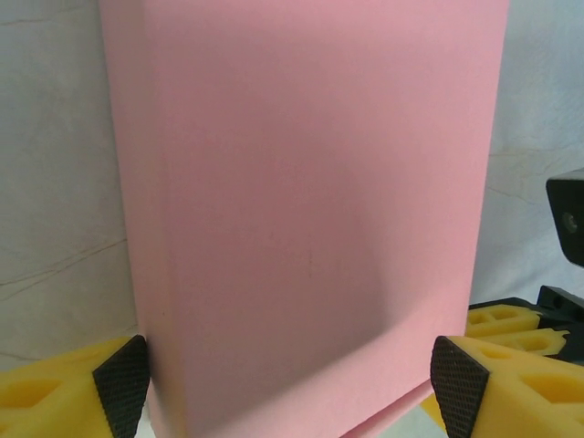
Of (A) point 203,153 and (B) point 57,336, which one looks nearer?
(A) point 203,153

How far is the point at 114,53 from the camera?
0.08 meters

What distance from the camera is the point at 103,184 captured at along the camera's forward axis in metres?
0.09

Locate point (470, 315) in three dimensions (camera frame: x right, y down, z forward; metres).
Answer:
(0.088, 0.046, 0.171)

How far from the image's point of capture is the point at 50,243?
0.09 meters

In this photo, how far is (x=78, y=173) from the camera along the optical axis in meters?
0.09

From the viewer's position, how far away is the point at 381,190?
91 mm

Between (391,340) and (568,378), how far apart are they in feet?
0.15

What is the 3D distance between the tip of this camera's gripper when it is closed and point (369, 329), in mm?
24

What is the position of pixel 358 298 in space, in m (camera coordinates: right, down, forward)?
(0.019, 0.021, 0.094)

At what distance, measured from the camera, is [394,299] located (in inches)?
4.07

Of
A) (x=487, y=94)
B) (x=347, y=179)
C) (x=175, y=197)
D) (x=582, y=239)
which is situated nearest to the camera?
(x=175, y=197)

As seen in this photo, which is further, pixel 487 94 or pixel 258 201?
pixel 487 94

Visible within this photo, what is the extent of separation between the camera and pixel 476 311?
0.17 m

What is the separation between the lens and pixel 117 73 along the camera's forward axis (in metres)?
0.08

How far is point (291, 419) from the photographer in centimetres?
9.1

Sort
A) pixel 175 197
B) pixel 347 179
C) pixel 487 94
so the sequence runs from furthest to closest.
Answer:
pixel 487 94 > pixel 347 179 > pixel 175 197

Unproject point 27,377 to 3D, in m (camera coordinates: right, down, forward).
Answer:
(-0.051, 0.031, 0.069)

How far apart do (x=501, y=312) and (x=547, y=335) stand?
28 millimetres

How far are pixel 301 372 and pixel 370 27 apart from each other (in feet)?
0.27

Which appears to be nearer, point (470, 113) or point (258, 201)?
point (258, 201)

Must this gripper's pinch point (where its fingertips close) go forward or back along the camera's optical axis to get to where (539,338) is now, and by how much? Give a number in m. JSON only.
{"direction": "forward", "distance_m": 0.048}

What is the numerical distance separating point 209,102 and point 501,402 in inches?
2.97

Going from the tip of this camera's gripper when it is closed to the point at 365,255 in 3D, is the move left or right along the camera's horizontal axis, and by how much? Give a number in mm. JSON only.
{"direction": "right", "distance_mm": 19}

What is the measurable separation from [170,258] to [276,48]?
4.4 cm

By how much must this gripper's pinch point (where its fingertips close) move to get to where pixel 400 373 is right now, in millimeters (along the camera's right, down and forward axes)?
(35, 14, 21)
